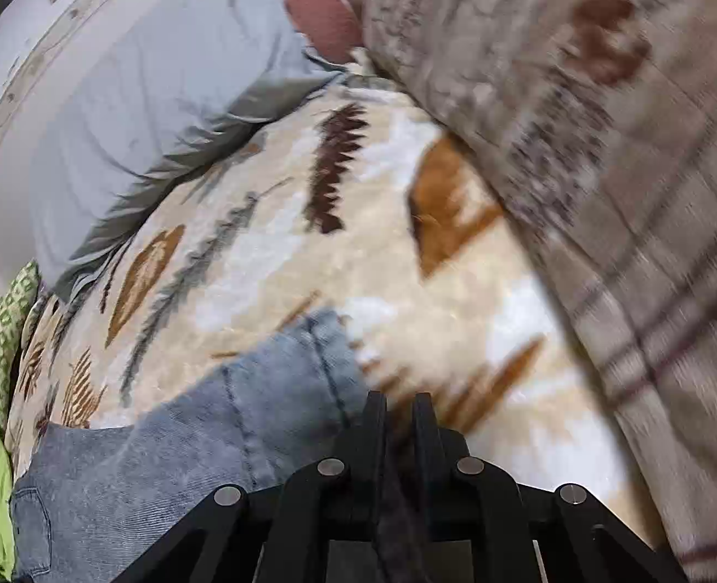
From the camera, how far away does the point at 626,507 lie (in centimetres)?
7.1

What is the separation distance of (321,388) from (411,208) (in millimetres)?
121

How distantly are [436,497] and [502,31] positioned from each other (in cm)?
23.1

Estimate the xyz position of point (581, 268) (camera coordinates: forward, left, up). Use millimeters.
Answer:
(110, -86, 10)

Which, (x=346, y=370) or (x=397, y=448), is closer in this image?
(x=397, y=448)

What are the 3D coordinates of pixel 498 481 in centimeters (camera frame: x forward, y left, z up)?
(6.3, -3.1, -4.3)

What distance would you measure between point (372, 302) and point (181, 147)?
39.1 centimetres

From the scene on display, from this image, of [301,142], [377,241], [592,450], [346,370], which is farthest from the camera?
[301,142]

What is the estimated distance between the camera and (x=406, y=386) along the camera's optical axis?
0.455ft

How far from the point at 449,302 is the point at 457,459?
0.09m

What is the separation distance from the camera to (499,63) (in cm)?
15.3

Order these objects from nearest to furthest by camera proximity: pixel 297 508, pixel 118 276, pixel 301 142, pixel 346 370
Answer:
1. pixel 297 508
2. pixel 346 370
3. pixel 301 142
4. pixel 118 276

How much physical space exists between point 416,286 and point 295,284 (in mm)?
81

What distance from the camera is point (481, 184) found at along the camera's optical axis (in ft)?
0.62

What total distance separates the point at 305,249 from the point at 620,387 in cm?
19.8

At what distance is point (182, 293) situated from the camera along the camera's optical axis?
0.28 meters

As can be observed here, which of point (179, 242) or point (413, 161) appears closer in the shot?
point (413, 161)

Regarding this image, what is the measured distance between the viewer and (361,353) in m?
0.16

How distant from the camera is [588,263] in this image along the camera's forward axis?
106 millimetres

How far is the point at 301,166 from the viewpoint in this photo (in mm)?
306

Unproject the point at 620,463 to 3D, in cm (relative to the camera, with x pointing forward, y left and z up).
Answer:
(8.1, -9.2, -6.0)

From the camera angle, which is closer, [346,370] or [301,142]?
[346,370]

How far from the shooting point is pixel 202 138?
39.0 cm
